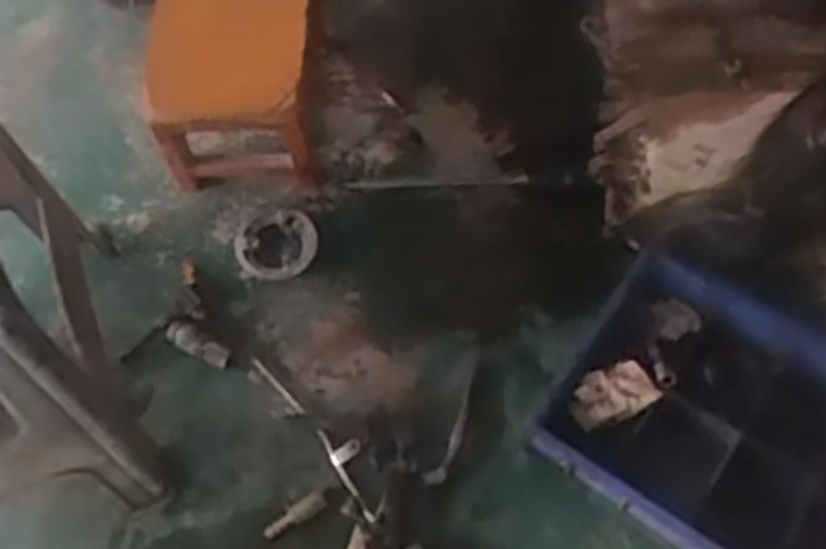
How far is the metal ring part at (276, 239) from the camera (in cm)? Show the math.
Edge pixels: (233, 243), (318, 243)
Real span: about 13.1 cm
Span in pixels = 318 - 233 = 85 px
Focal length: about 1000 px
Distance from the camera = focal length * real span / span in pixels = 1000 * 13.1 / 85 = 154.1 cm
